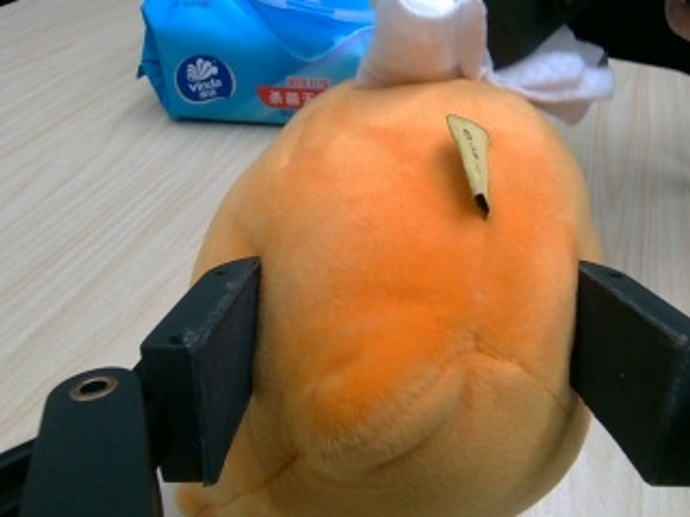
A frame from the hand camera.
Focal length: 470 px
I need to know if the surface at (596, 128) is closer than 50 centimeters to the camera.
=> Yes
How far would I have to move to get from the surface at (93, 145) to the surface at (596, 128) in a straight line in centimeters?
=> 32.2
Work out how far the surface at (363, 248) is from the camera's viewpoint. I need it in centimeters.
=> 8.0
